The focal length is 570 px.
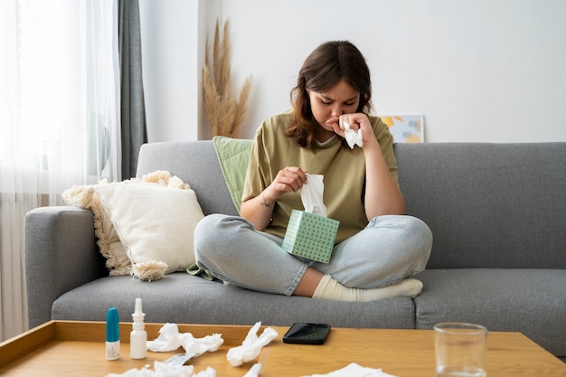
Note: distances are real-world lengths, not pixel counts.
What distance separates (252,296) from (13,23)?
4.58 feet

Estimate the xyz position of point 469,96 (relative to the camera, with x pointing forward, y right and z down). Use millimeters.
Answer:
(3570, 1175, -581)

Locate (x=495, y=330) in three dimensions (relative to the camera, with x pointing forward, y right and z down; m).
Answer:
(1.50, 0.56, 0.37)

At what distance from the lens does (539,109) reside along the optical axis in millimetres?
3529

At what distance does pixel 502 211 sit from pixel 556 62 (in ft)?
6.13

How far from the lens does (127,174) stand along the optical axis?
127 inches

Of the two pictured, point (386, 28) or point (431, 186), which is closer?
point (431, 186)

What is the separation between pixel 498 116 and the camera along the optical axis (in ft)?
11.7

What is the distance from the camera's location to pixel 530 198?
2121mm

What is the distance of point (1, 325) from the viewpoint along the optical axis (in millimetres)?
2072

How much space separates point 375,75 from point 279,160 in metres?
1.89

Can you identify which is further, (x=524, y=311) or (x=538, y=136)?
(x=538, y=136)

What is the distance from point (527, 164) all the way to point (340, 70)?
2.84 feet

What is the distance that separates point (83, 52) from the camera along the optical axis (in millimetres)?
2738

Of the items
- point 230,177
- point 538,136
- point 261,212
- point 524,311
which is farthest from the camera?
point 538,136

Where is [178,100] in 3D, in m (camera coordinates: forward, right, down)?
(3.57, -0.66, -0.55)

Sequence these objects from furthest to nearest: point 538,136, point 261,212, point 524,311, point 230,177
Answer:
point 538,136, point 230,177, point 261,212, point 524,311

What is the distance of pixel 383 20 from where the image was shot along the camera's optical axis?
363 centimetres

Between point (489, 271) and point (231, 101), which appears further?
point (231, 101)

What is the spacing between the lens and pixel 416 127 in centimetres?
359

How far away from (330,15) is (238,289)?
8.35 ft

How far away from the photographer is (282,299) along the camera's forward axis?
5.09 ft

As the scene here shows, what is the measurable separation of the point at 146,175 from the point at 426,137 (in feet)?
6.56
